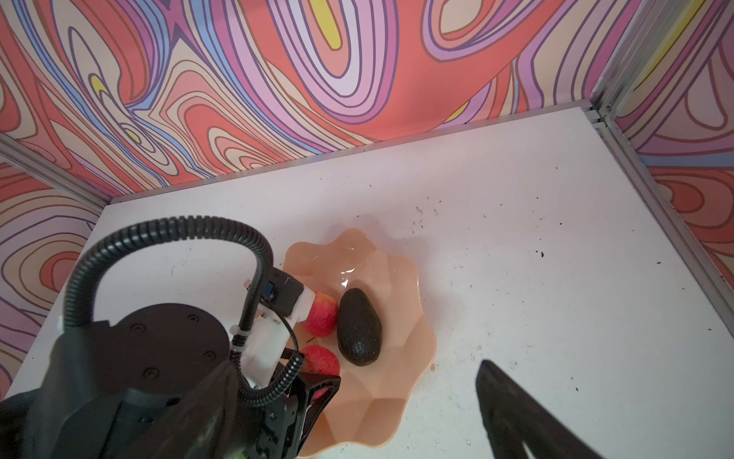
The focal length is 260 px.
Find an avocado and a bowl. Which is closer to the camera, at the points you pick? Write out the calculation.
Avocado: pixel (358, 319), depth ≈ 32.4 cm
Bowl: pixel (342, 265), depth ≈ 39.6 cm
Compare the depths: 32.4 < 39.6
Closer: avocado
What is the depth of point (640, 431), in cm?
26.1
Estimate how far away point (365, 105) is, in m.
0.501
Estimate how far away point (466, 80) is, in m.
0.460
